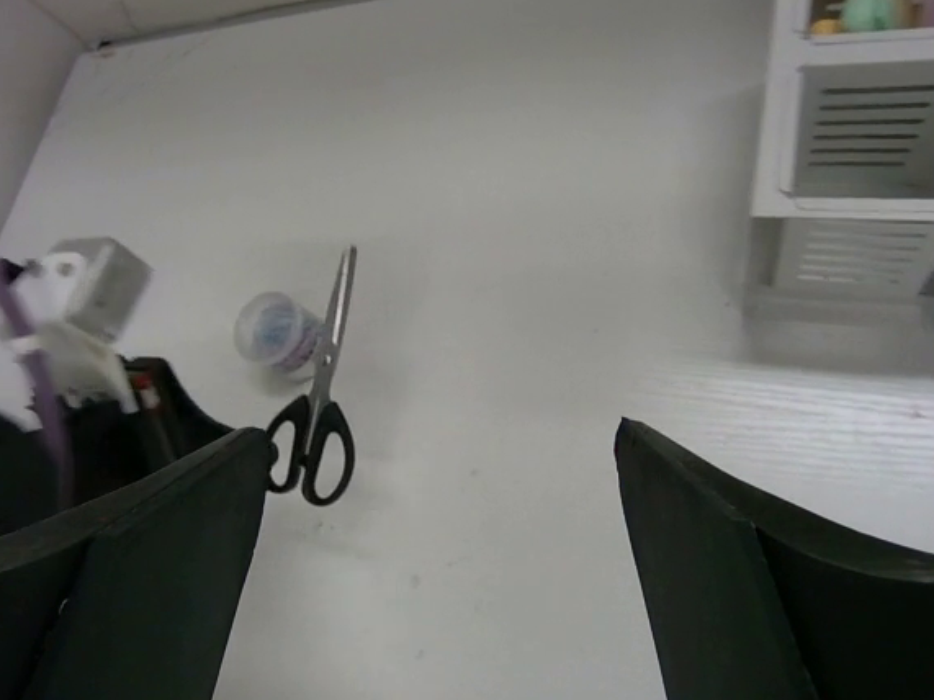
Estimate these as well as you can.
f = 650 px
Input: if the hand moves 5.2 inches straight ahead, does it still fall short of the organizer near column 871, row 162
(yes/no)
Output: Yes.
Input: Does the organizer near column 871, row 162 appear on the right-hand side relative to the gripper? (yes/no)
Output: Yes.
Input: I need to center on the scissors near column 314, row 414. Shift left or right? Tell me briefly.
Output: Hmm, left.
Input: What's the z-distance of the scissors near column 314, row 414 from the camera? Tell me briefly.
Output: Roughly 15.2 inches.
